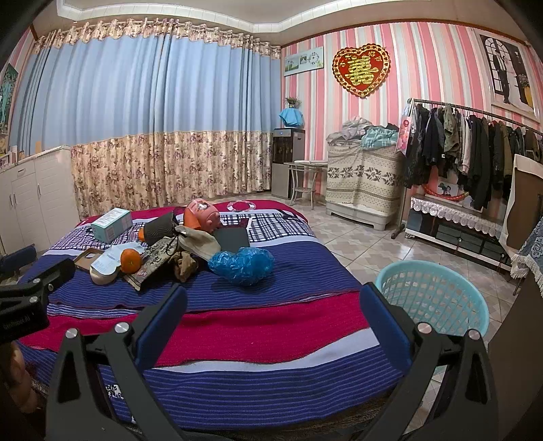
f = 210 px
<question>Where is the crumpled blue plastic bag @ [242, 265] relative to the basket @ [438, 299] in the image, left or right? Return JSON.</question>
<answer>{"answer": "left"}</answer>
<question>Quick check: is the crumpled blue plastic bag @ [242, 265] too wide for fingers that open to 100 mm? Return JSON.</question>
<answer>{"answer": false}</answer>
